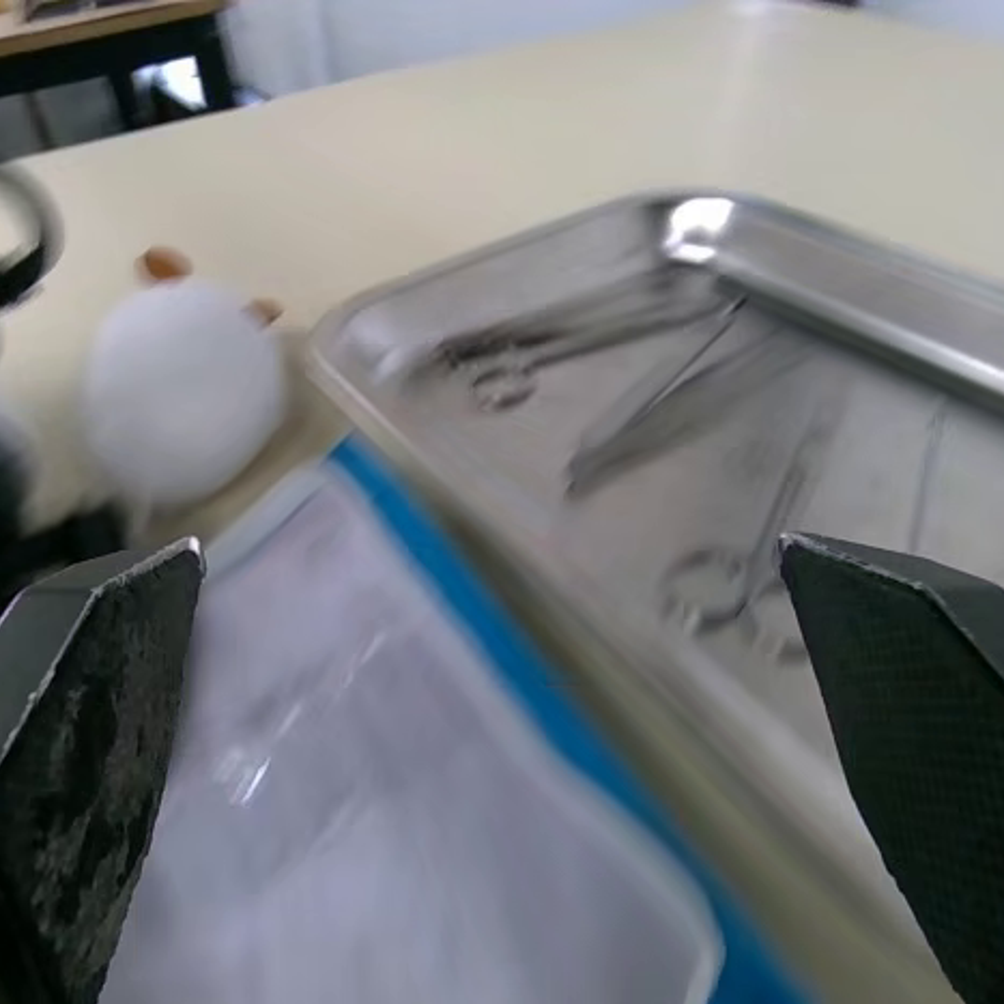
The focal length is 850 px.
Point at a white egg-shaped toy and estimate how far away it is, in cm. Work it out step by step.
Pixel: (185, 366)
Endpoints: (109, 316), (250, 457)
Size in the image = sqrt((250 - 109)^2 + (457 - 316)^2) = 199 px
True size ≈ 6.4 cm
Depth = focal length * true size / size in the image = 850 * 6.4 / 199 = 27.3 cm
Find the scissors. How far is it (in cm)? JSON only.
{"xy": [721, 585], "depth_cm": 21.7}
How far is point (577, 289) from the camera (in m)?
0.347
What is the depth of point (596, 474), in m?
0.258
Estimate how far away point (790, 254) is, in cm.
32.8
